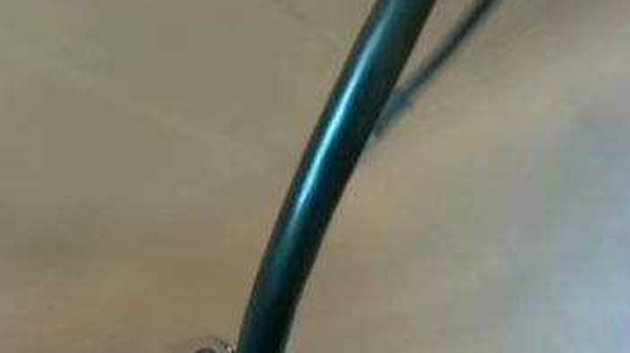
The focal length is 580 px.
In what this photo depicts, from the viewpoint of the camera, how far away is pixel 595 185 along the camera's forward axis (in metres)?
0.405

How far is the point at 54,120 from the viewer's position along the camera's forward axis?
0.418 meters

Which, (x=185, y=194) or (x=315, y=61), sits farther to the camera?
(x=185, y=194)

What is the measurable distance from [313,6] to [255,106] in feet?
0.369

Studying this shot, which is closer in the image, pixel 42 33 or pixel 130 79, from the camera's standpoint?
pixel 42 33

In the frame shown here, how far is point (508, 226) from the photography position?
0.431 metres

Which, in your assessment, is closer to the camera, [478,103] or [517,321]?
[517,321]

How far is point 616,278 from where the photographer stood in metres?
0.385

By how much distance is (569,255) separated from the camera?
0.404 m

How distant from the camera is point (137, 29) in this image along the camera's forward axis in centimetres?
35.5

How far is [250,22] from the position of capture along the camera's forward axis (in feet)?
1.221

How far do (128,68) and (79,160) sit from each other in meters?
0.128

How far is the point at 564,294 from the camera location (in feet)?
1.311

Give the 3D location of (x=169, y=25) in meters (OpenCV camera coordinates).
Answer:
(-0.092, -0.095, 0.359)

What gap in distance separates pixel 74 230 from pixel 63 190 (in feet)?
0.305

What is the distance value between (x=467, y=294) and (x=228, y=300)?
23.9 cm

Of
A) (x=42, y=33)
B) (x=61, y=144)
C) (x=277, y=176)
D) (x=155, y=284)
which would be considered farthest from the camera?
(x=155, y=284)

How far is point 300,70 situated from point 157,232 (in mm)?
300

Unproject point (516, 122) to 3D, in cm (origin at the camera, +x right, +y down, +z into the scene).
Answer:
(14.6, -4.0, 44.7)

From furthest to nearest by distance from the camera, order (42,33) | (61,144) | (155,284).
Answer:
(155,284) → (61,144) → (42,33)

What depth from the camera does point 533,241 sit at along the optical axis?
419 mm

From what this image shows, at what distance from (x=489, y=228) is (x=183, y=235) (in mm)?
333

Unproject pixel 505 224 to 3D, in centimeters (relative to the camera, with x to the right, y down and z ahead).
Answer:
(13.4, 3.4, 43.3)
